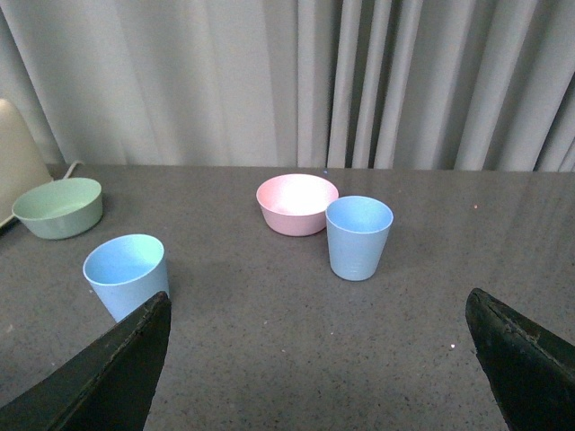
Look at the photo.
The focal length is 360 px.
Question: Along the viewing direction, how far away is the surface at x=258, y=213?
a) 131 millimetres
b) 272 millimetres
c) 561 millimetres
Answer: c)

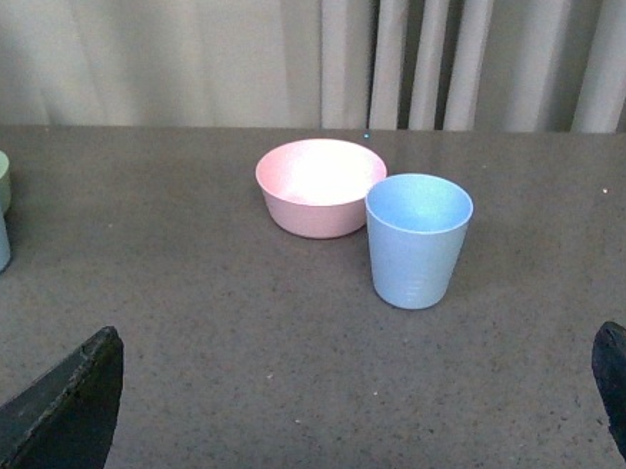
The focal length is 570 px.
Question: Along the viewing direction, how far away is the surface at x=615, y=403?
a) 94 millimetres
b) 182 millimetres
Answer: a)

